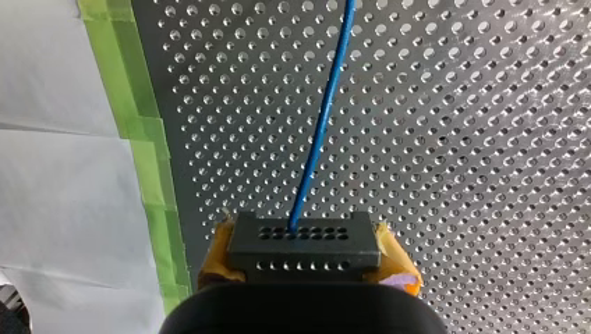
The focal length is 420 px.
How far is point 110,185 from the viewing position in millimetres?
481

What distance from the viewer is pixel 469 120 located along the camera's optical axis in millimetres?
378

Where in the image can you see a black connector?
(303, 249)

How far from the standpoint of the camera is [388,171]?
0.414m

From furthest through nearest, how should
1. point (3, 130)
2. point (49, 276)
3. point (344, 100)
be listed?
point (49, 276) → point (3, 130) → point (344, 100)

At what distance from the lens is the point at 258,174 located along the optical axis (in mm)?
440

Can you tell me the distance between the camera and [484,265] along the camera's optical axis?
45.5 centimetres

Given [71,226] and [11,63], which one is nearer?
[11,63]

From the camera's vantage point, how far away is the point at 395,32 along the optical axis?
34.6 cm

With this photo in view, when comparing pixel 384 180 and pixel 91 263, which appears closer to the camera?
pixel 384 180

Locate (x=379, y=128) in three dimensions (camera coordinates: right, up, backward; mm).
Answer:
(77, 47, -391)

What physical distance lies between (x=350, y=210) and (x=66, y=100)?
31.4 cm

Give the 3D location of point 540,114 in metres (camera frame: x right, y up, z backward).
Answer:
(0.209, 0.055, -0.363)

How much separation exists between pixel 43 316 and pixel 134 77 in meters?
0.487

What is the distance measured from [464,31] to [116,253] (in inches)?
18.63

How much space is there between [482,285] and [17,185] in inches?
22.16

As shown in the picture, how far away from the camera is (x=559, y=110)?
36.1 centimetres

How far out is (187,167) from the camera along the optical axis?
17.62 inches

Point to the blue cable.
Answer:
(321,118)
